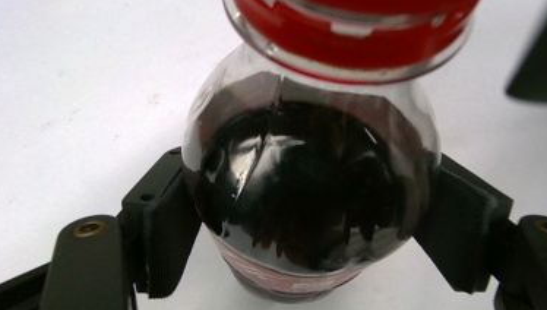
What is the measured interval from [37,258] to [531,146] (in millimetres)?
356

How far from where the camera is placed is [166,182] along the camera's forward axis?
0.270 ft

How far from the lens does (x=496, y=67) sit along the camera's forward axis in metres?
0.285

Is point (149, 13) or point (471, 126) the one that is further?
point (149, 13)

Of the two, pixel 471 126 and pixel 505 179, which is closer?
pixel 505 179

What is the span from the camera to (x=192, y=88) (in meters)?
0.256

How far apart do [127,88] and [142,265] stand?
212 millimetres

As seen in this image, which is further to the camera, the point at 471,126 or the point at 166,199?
the point at 471,126

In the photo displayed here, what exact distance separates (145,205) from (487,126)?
273 mm

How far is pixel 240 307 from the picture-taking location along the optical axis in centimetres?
18.1

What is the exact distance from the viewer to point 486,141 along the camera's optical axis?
9.69 inches

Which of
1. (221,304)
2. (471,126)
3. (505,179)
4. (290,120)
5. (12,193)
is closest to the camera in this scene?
(290,120)

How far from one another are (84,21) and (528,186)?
389mm

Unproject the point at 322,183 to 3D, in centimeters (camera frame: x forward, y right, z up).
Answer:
(5.9, 0.9, -0.5)

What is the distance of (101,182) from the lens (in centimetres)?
21.4

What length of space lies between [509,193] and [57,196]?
312mm

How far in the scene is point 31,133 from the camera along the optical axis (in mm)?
229

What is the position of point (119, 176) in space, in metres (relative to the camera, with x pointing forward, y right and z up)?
(0.216, -0.105, -0.014)

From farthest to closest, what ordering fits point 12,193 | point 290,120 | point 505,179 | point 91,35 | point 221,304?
point 91,35, point 505,179, point 12,193, point 221,304, point 290,120

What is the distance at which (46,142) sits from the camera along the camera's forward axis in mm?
226

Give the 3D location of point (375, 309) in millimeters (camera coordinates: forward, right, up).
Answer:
(184, 60, -91)

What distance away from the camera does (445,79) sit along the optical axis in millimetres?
275

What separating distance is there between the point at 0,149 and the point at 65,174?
5.2 centimetres
